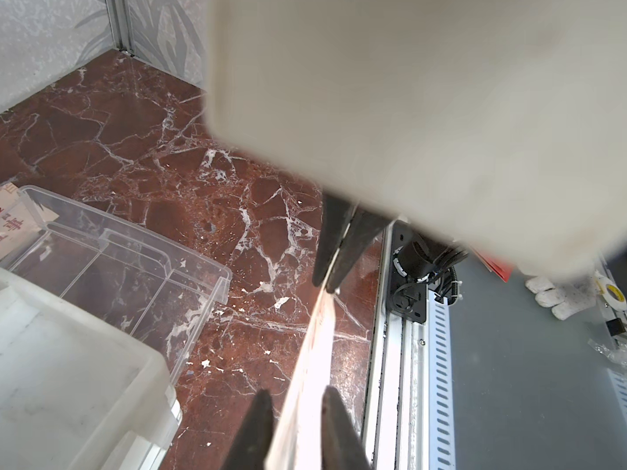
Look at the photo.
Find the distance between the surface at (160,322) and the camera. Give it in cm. 38.1 cm
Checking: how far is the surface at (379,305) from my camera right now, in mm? 509 mm
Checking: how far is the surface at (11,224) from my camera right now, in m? 0.386 m
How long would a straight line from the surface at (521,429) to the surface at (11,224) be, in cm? 79.7 cm
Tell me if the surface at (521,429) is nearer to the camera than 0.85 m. yes
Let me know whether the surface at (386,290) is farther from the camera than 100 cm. no
